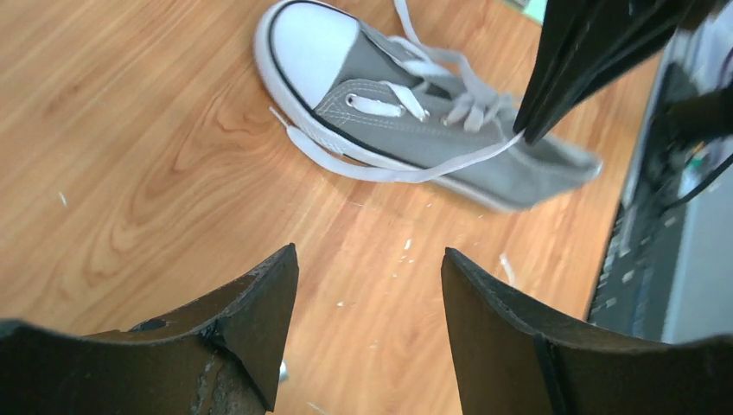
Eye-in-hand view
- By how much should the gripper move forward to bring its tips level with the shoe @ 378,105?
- approx. 0.126 meters
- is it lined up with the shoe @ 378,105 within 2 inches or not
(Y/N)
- Y
